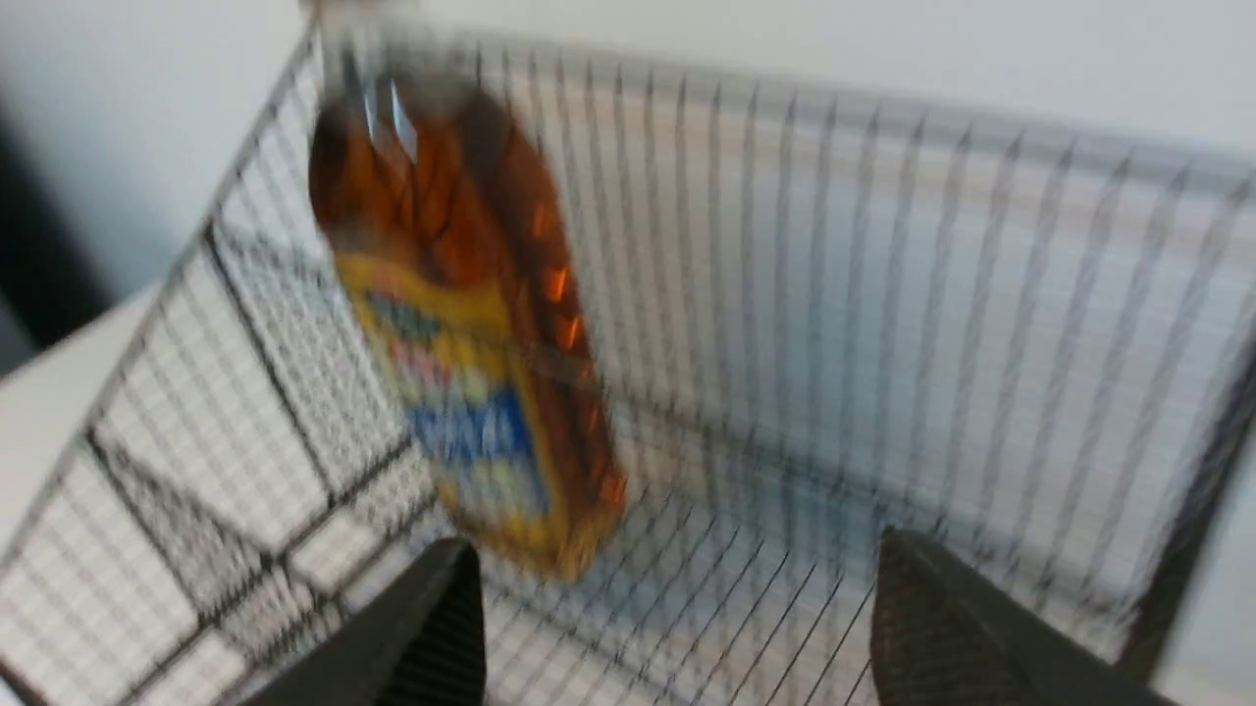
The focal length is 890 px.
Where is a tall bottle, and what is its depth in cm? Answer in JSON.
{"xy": [434, 197], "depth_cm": 28.0}
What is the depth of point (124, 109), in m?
0.67
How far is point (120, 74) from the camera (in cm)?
64.4
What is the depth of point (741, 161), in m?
0.38
